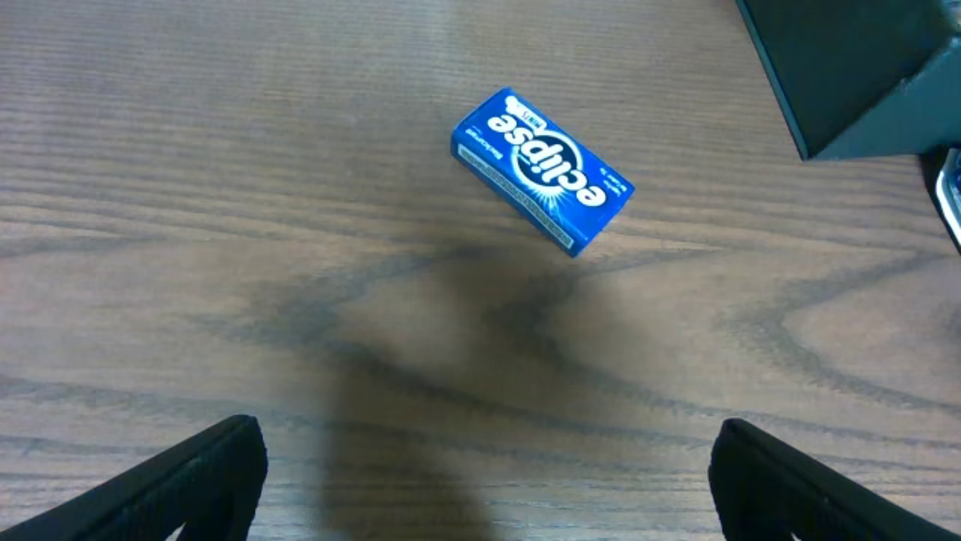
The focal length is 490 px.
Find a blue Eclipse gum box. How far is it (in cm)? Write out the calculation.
Position in the image: (535, 166)
Opposite edges: (474, 111), (606, 224)
Size in pixels = √((606 − 474)² + (224 − 111)²) = 174 px
Physical size ≈ 7.7 cm
Depth = focal length × physical size / size in pixels = 490 × 7.7 / 174 = 21.7 cm
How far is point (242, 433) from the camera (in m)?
0.091
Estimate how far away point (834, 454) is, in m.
0.198
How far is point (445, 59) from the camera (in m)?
0.255
